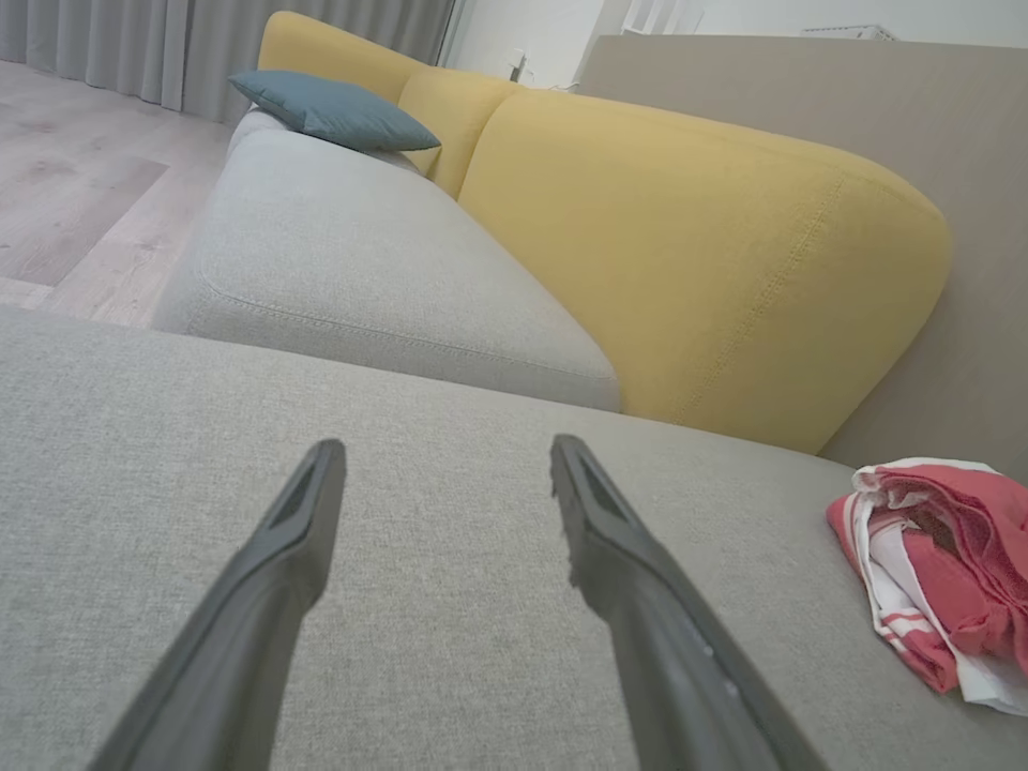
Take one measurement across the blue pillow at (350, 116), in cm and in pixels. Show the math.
Real span ~ 65.5 cm
Edges: (232, 76), (437, 146)
Span in the image = sqrt((437 - 232)**2 + (146 - 76)**2) = 217 px
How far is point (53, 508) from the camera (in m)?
0.194
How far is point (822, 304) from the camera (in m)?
0.596
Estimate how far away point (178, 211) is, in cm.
159.6
